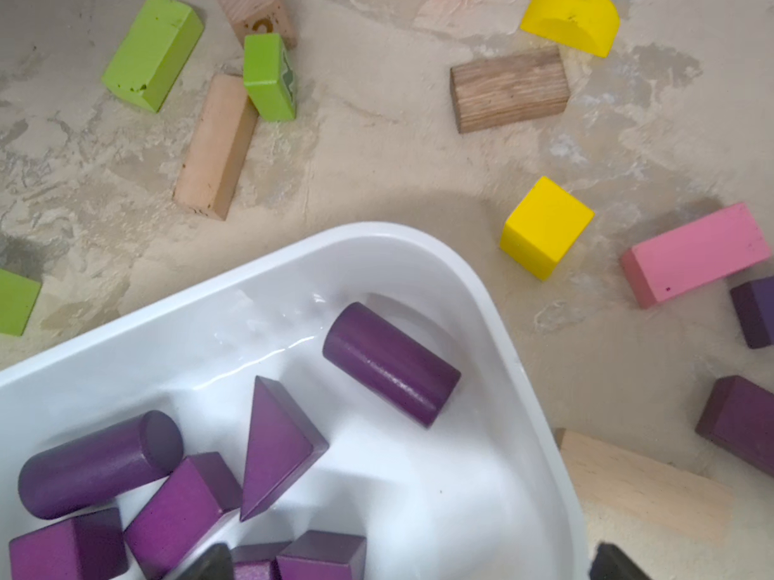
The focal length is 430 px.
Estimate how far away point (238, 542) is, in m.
0.212
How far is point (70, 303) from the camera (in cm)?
24.2
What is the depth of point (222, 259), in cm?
24.1
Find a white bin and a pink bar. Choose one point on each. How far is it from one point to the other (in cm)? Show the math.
White bin: at (378, 230), depth ~ 16.8 cm
Pink bar: at (695, 253), depth ~ 21.0 cm
Difference across the image ~ 15.2 cm
Depth difference = 21.0 - 16.8 = 4.2 cm
Distance = sqrt(difference across the image**2 + depth difference**2) = sqrt(15.2**2 + 4.2**2) = 15.8 cm
